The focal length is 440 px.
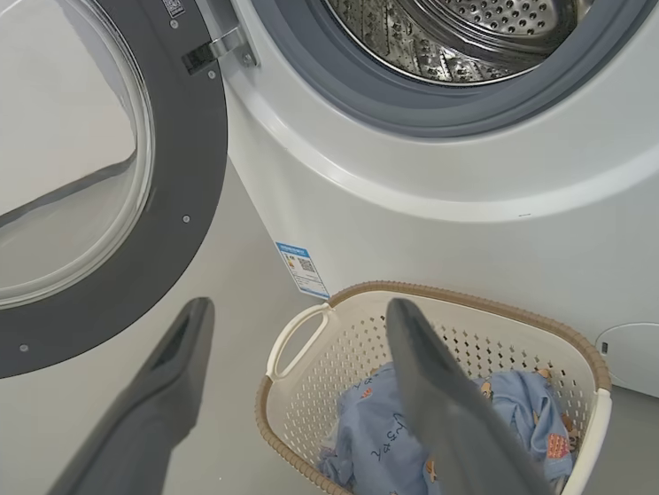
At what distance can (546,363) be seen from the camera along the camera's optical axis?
411mm

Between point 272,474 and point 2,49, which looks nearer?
point 2,49

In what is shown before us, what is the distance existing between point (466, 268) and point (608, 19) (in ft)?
0.789

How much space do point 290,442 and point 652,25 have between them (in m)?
0.428

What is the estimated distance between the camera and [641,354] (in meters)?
0.394

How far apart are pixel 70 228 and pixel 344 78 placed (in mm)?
287

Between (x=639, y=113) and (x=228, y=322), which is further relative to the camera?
(x=228, y=322)

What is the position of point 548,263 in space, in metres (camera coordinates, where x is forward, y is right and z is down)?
(0.383, 0.182, 0.014)

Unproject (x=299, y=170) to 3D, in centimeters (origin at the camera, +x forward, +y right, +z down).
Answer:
(48.3, -3.5, -8.5)

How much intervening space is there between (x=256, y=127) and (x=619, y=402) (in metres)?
0.460

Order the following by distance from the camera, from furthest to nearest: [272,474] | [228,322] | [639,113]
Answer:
[228,322] → [272,474] → [639,113]

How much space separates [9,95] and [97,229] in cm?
13.4

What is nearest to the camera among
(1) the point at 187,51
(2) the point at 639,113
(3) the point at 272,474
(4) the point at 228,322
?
(2) the point at 639,113

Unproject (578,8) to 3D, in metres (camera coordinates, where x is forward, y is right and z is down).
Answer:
(0.520, 0.287, -0.277)

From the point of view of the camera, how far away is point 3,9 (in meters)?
0.292

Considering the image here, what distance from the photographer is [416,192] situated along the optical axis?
430 millimetres

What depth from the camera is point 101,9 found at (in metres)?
0.330

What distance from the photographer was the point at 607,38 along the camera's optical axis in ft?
0.870

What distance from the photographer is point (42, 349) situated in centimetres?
38.6

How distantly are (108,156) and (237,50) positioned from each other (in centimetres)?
16.4

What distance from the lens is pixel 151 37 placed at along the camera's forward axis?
36.1 cm

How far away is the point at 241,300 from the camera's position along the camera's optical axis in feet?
2.432

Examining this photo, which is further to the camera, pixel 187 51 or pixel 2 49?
pixel 187 51
